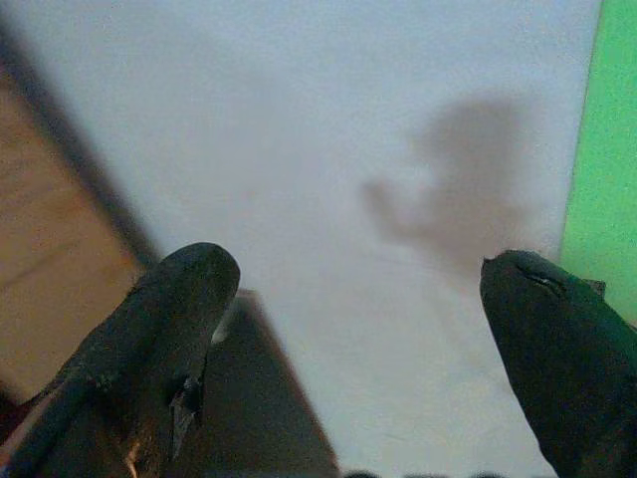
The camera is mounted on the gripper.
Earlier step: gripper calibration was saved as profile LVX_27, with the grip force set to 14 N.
please estimate depth for the spot at (583, 308)
(in inches)
=> about 3 in
How far into the scene is the spot at (590, 213), counting from the camera in inches?
=> about 11 in
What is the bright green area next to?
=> The pale white surface.
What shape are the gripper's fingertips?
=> The fingertips are rounded.
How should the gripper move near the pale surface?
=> Slowly, without scraping it.
What's the camera's distance to the spot at (455, 30) in inches?
=> about 10 in
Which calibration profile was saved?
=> The calibration was saved as profile LVX_27.
